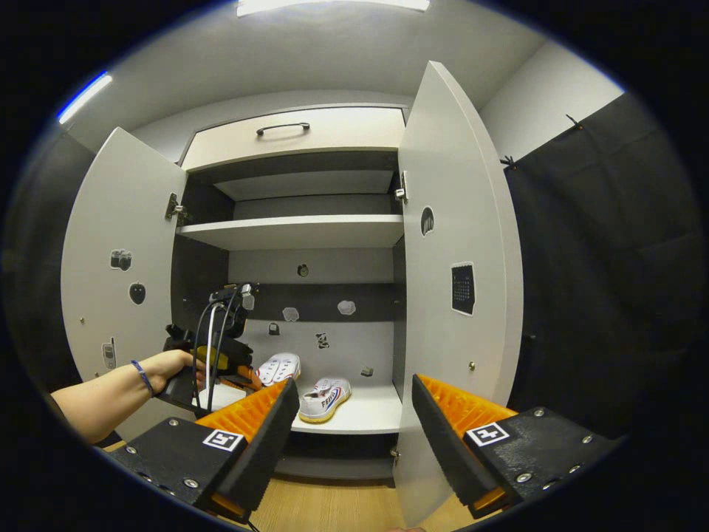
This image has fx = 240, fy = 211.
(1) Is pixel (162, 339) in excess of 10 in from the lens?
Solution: yes
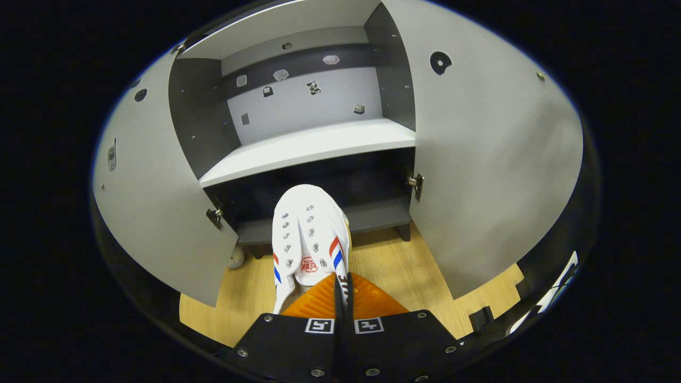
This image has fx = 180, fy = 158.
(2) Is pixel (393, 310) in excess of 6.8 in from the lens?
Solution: no
